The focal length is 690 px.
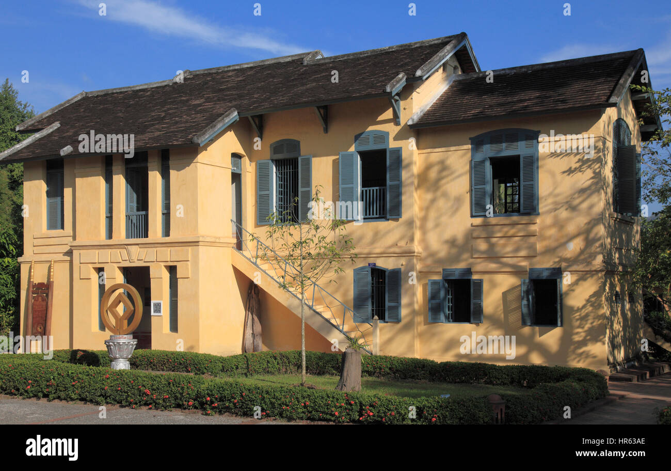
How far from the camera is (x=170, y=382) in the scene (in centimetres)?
1280

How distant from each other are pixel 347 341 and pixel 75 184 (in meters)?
9.70

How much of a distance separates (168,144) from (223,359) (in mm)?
5994

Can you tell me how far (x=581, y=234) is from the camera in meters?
17.1

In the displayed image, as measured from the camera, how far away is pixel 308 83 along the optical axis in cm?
2033

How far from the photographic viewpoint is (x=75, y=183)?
20969 millimetres

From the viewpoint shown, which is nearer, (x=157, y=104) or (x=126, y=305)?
(x=126, y=305)

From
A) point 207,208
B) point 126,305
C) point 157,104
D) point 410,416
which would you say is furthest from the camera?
point 157,104

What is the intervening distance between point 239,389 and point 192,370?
16.5ft

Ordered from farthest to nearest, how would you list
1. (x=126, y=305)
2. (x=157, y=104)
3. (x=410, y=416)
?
1. (x=157, y=104)
2. (x=126, y=305)
3. (x=410, y=416)

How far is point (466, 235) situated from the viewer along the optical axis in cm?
1841

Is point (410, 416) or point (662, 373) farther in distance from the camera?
point (662, 373)

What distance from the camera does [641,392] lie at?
49.3 ft

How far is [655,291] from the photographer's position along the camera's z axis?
1986cm

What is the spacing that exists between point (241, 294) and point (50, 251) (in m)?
6.32

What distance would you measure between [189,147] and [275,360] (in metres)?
6.24

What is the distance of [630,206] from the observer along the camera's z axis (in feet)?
61.1

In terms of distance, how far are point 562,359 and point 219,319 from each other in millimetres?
9151

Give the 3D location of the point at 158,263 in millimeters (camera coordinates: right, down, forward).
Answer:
(-4947, 787, 19219)

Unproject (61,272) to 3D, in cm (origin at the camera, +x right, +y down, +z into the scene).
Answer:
(-841, 115, 2106)

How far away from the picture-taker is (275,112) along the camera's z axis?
65.5 feet
